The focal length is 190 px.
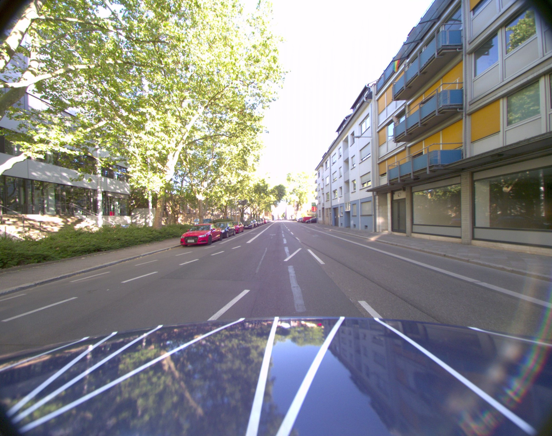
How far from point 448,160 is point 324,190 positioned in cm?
2965

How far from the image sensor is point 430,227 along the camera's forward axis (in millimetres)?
11213

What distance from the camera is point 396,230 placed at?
14553 millimetres

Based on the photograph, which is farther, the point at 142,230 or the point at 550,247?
the point at 142,230

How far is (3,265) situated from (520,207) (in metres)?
25.5

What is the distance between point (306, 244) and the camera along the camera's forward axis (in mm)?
12321

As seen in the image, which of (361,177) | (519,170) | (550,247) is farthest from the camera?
(361,177)

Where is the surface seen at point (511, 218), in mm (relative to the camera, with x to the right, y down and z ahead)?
(15352, -119, 12710)

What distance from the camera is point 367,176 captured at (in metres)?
19.2

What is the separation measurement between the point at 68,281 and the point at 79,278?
33cm

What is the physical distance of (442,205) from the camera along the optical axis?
12772 millimetres

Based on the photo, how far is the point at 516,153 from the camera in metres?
6.41

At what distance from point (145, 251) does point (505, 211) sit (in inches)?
886

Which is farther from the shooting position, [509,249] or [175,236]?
[175,236]

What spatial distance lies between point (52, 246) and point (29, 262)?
1.70 metres

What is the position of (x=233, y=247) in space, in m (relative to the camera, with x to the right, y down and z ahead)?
(-2.66, 1.67, 11.68)

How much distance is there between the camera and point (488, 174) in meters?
8.09

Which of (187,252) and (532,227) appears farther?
(532,227)

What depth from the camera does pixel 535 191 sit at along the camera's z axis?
12683 millimetres

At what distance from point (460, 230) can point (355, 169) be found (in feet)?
46.1

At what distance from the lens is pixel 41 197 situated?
18710mm

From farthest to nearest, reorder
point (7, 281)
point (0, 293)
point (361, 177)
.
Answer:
1. point (361, 177)
2. point (7, 281)
3. point (0, 293)

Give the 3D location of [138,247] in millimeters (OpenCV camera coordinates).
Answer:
(-8501, 1656, 11890)
